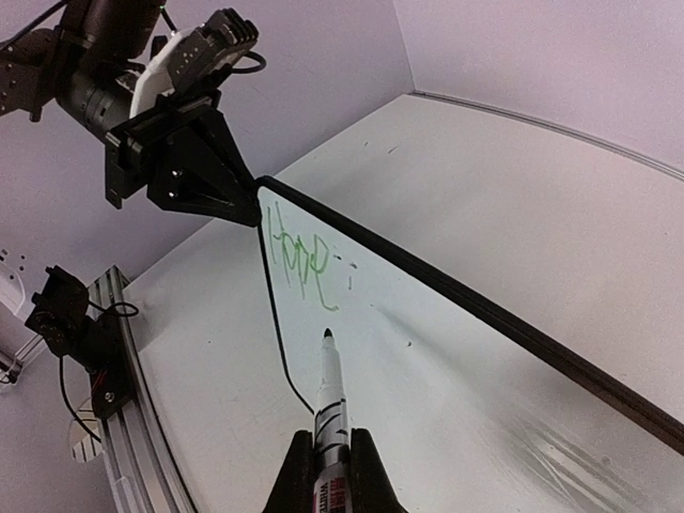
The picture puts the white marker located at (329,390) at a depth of 4.3 in.
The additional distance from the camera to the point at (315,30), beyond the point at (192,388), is 7.8 in.
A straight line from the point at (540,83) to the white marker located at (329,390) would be 24.9 in long.
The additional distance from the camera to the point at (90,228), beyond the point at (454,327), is 15.8 in.
